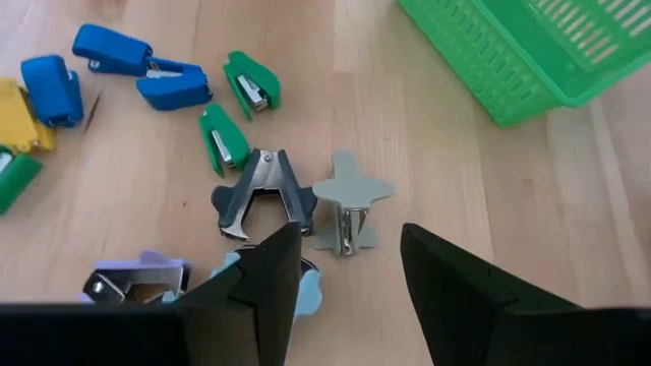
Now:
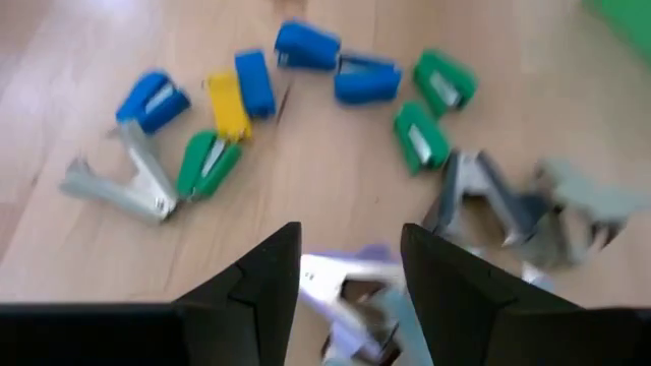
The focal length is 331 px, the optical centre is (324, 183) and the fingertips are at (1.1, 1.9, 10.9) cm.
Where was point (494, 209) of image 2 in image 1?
[284, 203]
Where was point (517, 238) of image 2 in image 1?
[299, 230]
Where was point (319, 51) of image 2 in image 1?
[124, 56]
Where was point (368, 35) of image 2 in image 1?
[189, 35]
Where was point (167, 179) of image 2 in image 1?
out of view
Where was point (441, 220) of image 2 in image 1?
[223, 220]
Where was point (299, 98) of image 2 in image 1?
[110, 103]
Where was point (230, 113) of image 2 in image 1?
[13, 125]
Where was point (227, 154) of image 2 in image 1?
[13, 167]
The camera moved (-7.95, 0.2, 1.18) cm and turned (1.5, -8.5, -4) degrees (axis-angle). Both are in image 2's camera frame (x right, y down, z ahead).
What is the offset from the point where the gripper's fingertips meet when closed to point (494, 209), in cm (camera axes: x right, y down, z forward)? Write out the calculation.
In image 1: (284, 203)
Lens distortion: small
Without the rotation = (284, 203) rotated by (-1.5, 8.5, 4) degrees = (332, 210)
Parallax in x = 332 - 494 = -162 px
Pixels from centre = 332 - 324 = 8 px
Depth = (focal length · move right - pixels from centre · move ahead) / parallax = (331 · (-7.95) - 8 · 1.18) / (-162) = (-2631.45 - 9.44) / (-162) = -2640.89 / (-162) = 16.3 cm
Right of the camera = (x - centre x) · depth / focal length = (494 - 324) · 16.3 / 331 = 8.4 cm
Down from the camera = (y - centre y) · depth / focal length = (209 - 183) · 16.3 / 331 = 1.3 cm
From the fingertips = (right, down, depth) - fingertips = (8.4, 1.3, 16.3) - (1.1, 1.9, 10.9) = (7.3, -0.6, 5.4) cm
Between the fingers? no
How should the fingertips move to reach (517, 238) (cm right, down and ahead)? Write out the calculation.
In image 1: (299, 230)
Lens distortion: small
Without the rotation = (299, 230) rotated by (-1.5, 8.5, 4) degrees = (345, 239)
Parallax in x = 345 - 517 = -172 px
Pixels from centre = 345 - 324 = 21 px
Depth = (focal length · move right - pixels from centre · move ahead) / parallax = (331 · (-7.95) - 21 · 1.18) / (-172) = (-2631.45 - 24.78) / (-172) = -2656.23 / (-172) = 15.4 cm
Right of the camera = (x - centre x) · depth / focal length = (517 - 324) · 15.4 / 331 = 9.0 cm
Down from the camera = (y - centre y) · depth / focal length = (238 - 183) · 15.4 / 331 = 2.6 cm
From the fingertips = (right, down, depth) - fingertips = (9.0, 2.6, 15.4) - (1.1, 1.9, 10.9) = (7.9, 0.7, 4.5) cm
Between the fingers? no
